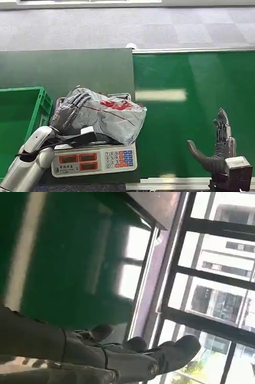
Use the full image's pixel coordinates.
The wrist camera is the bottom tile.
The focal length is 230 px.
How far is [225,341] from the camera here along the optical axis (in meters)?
2.991

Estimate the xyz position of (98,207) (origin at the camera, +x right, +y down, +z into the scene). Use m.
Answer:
(-0.076, -0.209, 0.590)

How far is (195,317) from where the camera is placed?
3.158 m

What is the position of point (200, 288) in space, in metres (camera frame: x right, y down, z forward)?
(1.042, 0.002, 3.189)

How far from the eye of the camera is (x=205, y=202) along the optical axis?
10.658ft

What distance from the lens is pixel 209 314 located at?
3108 millimetres

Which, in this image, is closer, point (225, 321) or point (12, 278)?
point (12, 278)

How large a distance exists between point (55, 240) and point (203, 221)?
10.179ft

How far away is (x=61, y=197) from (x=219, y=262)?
2.980 metres

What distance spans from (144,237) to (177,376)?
2.895 meters

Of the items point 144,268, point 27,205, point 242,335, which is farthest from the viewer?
point 242,335

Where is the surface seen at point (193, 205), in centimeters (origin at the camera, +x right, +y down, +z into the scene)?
(98.9, -122.9, 331.3)

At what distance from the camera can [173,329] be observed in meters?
3.328

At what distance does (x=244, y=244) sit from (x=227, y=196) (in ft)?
2.460

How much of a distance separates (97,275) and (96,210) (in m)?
0.178

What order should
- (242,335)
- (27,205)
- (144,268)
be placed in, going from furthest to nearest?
(242,335)
(144,268)
(27,205)

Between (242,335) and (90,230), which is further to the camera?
(242,335)

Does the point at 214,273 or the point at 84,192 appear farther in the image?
the point at 214,273

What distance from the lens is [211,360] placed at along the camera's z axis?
3.062 m

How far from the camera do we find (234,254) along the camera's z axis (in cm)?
301.0

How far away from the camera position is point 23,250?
0.446 m

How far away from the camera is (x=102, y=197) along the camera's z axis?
593mm

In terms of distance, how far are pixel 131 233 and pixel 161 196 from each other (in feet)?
0.505
